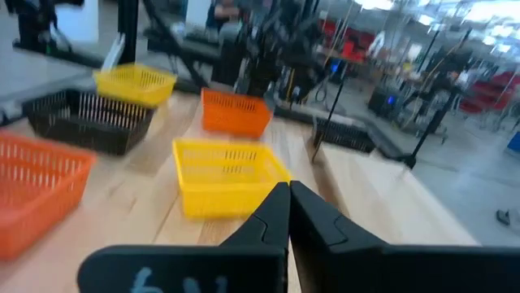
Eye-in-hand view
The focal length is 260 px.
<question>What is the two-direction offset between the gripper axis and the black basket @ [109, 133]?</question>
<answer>To line the gripper up with the black basket @ [109, 133] in its own frame, it should move 241 mm to the left and 62 mm down.</answer>
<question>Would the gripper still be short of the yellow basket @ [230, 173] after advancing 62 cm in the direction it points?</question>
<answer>no</answer>
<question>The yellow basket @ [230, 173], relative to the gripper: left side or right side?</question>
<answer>Easy: left.</answer>
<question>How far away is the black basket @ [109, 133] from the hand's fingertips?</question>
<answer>369 mm away.</answer>
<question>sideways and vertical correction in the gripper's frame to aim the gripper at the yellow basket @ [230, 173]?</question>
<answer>Shift 66 mm to the left and 138 mm down.</answer>
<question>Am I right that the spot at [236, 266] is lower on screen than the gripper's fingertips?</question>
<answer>Yes.</answer>
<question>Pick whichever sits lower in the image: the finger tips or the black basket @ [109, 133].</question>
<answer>In the image, the finger tips appear lower than the black basket @ [109, 133].</answer>
